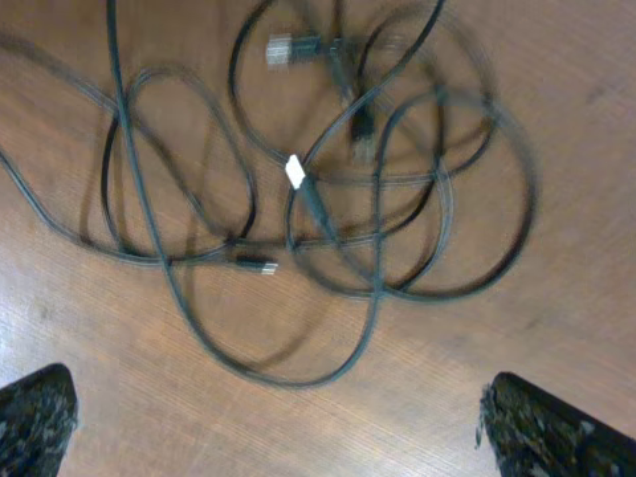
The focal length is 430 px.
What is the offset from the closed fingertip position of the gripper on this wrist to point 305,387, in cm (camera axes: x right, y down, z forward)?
(0.0, 5.3, 15.5)

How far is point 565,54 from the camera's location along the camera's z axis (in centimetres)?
27.4

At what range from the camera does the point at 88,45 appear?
0.245 meters

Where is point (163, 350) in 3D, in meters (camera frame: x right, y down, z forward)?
(-0.089, 0.064, 0.242)

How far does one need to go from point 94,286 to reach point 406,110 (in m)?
0.211

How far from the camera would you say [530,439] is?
0.274 feet

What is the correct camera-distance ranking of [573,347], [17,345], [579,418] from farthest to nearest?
[573,347] > [17,345] > [579,418]

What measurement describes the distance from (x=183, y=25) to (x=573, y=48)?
239 millimetres

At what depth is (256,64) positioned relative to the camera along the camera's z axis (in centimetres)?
25.5

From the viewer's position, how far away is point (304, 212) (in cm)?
25.3

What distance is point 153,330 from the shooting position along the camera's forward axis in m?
0.242

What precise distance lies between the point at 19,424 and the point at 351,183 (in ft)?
0.688

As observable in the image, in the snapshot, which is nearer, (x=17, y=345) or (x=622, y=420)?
(x=17, y=345)

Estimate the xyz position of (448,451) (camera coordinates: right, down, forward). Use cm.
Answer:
(7.6, 12.5, 25.6)

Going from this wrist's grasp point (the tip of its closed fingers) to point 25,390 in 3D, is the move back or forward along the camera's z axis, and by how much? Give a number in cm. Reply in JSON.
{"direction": "back", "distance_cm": 2.1}

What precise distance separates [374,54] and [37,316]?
0.250 meters

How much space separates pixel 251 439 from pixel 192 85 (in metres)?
0.209

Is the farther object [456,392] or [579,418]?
[456,392]

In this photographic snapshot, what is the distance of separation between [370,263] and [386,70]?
11.6 centimetres

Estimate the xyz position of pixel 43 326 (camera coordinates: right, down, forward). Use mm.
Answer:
(-158, 51, 236)

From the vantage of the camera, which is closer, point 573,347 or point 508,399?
point 508,399

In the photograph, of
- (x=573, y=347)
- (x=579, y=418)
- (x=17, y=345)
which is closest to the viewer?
(x=579, y=418)

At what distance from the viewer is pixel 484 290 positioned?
10.32 inches

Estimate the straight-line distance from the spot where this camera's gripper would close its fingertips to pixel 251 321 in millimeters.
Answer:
157

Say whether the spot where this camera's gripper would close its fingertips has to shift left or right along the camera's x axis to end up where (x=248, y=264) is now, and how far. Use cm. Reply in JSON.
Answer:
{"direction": "left", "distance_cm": 3.3}

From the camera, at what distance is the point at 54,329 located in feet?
0.775

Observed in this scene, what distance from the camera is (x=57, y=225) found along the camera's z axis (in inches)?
9.39
